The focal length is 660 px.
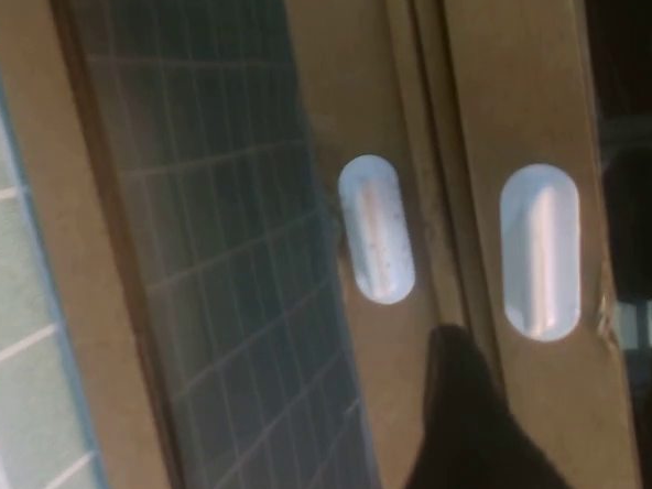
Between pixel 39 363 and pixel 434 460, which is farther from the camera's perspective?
pixel 39 363

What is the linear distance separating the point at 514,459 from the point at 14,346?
19.7 centimetres

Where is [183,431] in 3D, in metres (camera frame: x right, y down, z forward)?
(-0.049, 0.064, 0.226)

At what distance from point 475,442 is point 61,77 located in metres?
0.183

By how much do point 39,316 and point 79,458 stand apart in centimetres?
5.3

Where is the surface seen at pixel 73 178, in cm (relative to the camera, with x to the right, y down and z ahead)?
(-8.2, -2.1, 21.6)

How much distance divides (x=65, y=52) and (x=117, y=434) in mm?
129

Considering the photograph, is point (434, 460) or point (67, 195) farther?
point (67, 195)

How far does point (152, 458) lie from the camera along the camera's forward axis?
22.7 centimetres

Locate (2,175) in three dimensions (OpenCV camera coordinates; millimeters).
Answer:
(-109, -23, 225)

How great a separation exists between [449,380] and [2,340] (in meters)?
0.177

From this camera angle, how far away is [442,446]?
71 millimetres

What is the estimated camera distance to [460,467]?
6.5 centimetres

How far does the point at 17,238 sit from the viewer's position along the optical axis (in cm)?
22.7

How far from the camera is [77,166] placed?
0.214m

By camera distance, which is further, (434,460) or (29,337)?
(29,337)

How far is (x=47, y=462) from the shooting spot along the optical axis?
0.742 ft

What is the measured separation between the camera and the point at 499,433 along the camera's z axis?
74 millimetres

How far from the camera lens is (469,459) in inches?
2.63

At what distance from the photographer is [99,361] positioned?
9.00 inches

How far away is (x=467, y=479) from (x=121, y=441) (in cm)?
19.6
